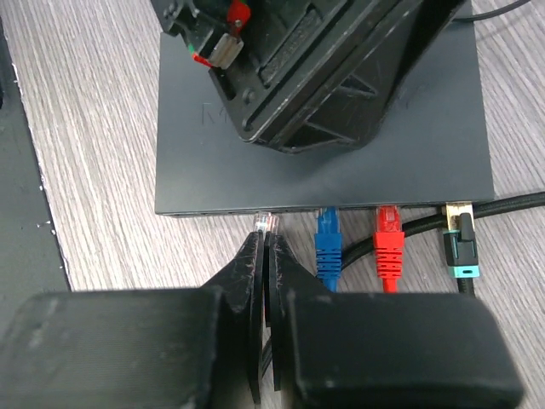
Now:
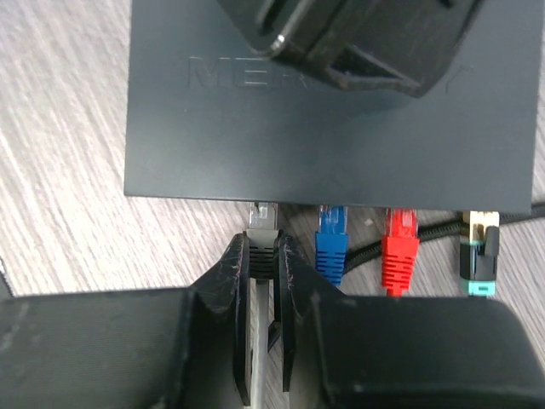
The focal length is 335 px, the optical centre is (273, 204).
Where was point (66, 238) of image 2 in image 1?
[122, 246]
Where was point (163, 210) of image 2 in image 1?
[205, 226]
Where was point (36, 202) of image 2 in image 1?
[102, 215]
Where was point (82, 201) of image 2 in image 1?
[139, 216]
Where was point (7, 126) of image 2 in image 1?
[89, 154]
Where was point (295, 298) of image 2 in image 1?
on the gripper
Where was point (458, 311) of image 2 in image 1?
on the gripper
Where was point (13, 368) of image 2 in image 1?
on the gripper
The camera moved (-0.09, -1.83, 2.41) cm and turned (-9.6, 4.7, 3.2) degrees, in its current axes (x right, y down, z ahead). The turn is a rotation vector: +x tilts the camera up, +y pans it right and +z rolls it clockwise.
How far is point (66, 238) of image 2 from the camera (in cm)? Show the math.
Same point in image 1: (122, 246)
Lens distortion: small
With the camera's turn undone = (122, 246) rotated by (9.6, -4.7, -3.2) degrees = (90, 200)
Parallax in y = 200 − 238 = -38 px
Pixels from centre = 200 − 204 = -4 px
Depth = (focal length × move down − pixels from centre × move ahead) ÷ parallax = (335 × (-1.83) − (-4) × 2.41) ÷ (-38) = (-613.05 − (-9.64)) ÷ (-38) = -603.41 ÷ (-38) = 15.9 cm
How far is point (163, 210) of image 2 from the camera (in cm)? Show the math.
Same point in image 1: (205, 226)
Lens distortion: small
With the camera's turn undone = (205, 226) rotated by (9.6, -4.7, -3.2) degrees = (175, 174)
Parallax in y = 174 − 210 = -36 px
Pixels from centre = 174 − 204 = -30 px
Depth = (focal length × move down − pixels from centre × move ahead) ÷ parallax = (335 × (-1.83) − (-30) × 2.41) ÷ (-36) = (-613.05 − (-72.3)) ÷ (-36) = -540.75 ÷ (-36) = 15.0 cm
